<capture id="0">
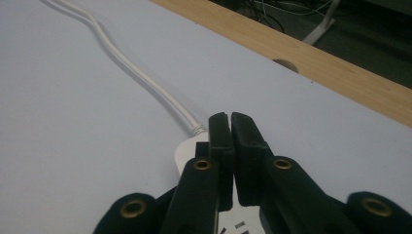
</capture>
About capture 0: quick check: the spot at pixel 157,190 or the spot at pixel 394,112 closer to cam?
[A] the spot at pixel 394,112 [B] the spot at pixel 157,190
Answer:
B
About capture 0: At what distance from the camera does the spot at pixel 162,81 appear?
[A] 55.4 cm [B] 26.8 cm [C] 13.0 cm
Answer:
B
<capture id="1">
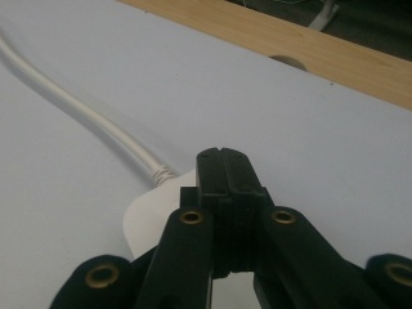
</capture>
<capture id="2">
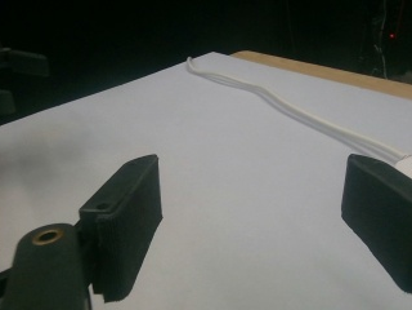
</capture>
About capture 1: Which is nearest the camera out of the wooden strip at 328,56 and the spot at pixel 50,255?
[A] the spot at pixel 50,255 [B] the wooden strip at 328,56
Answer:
A
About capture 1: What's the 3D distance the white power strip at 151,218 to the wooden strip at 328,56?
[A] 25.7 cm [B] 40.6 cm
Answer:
A
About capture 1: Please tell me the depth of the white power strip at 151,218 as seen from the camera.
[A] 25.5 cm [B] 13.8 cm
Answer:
B
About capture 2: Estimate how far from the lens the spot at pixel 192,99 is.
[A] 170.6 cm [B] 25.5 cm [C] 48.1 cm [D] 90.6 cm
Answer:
C
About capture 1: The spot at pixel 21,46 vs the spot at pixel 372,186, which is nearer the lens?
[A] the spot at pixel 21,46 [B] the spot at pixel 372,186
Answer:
B
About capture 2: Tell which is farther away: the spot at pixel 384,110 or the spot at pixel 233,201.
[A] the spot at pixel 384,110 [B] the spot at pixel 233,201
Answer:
A
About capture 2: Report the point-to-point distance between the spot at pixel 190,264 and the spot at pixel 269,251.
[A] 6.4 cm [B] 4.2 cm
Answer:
A
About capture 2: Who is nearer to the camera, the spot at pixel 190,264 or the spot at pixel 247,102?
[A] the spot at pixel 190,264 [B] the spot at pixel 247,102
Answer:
A
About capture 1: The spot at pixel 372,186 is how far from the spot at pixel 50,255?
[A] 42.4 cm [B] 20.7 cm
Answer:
B
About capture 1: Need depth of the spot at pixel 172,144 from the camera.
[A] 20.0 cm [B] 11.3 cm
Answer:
A
